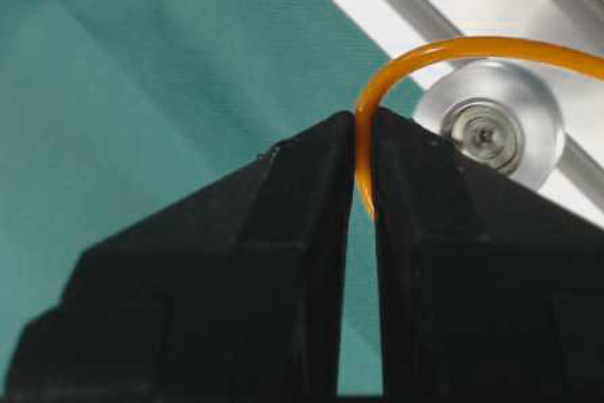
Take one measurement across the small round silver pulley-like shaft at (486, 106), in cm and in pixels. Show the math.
True size: about 2.9 cm
Edges: (443, 77), (560, 155)
Apparent size = sqrt((560 - 443)^2 + (155 - 77)^2) = 141 px
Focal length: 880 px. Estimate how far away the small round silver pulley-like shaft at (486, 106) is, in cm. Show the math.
Distance = focal length * true size / apparent size = 880 * 2.9 / 141 = 18.1 cm
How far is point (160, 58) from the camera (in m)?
0.296
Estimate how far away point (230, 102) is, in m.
0.288
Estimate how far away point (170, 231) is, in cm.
8.7
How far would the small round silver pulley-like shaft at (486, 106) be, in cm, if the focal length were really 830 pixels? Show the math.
Distance = focal length * true size / apparent size = 830 * 2.9 / 141 = 17.1 cm
